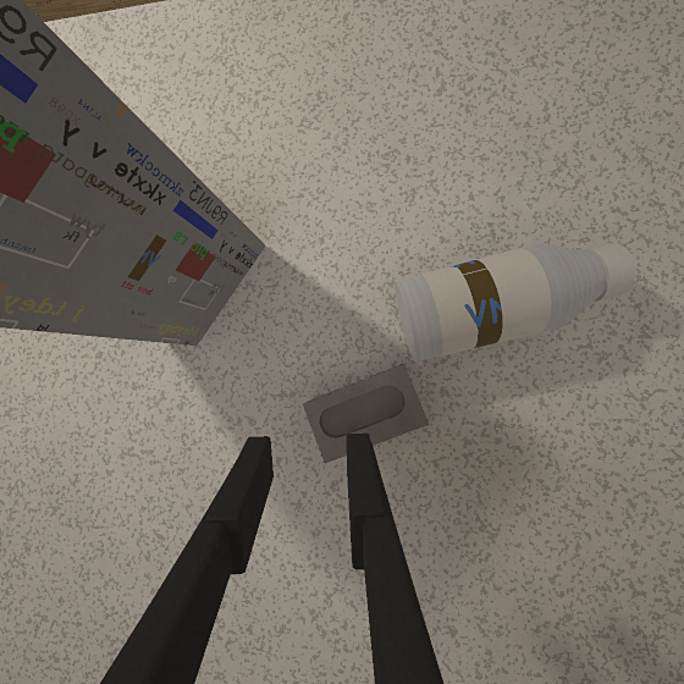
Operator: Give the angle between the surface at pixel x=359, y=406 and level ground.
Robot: Approximately 0 deg
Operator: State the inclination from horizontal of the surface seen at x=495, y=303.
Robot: Approximately 11 deg
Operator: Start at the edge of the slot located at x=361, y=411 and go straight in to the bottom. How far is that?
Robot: Approximately 0.8cm
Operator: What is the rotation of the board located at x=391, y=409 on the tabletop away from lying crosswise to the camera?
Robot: Approximately 22 deg
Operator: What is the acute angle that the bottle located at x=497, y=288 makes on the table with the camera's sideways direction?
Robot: Approximately 13 deg
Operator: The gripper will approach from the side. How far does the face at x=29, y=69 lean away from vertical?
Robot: Approximately 0 deg
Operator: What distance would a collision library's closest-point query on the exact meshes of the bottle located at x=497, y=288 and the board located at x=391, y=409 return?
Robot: Approximately 0.6cm
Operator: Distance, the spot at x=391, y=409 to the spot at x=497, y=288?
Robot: Approximately 9.7cm
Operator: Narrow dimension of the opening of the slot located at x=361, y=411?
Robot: Approximately 2.0cm
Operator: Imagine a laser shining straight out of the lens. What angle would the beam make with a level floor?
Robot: Approximately 82 deg
